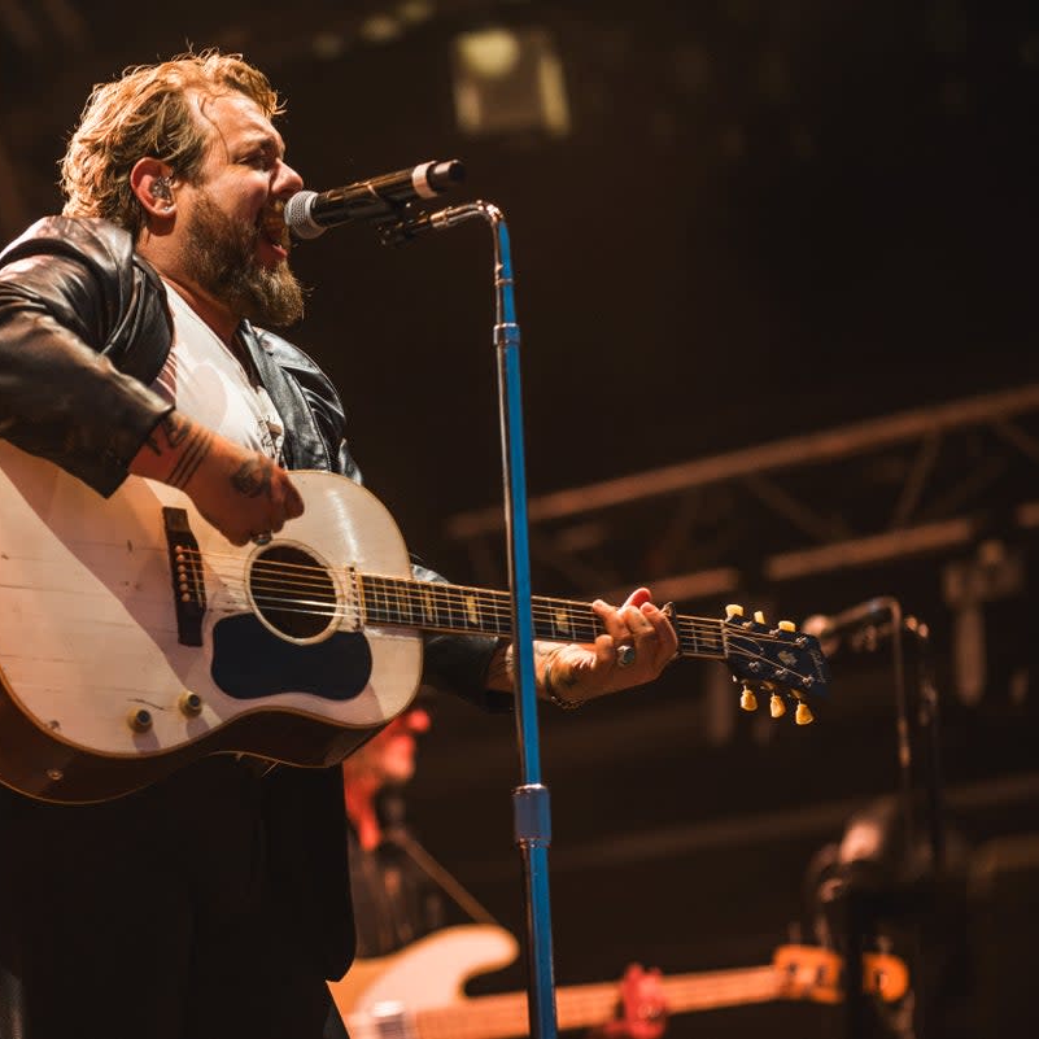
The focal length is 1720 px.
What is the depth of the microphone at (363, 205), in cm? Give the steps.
Opposite edges: (284, 222), (463, 180)
Physical size across the line of sight ≈ 32.0 cm
Size in the image = √((463 - 284)² + (222 - 180)²) = 184 px
Depth = focal length · physical size / size in the image = 1720 · 32.0 / 184 = 299.1 cm
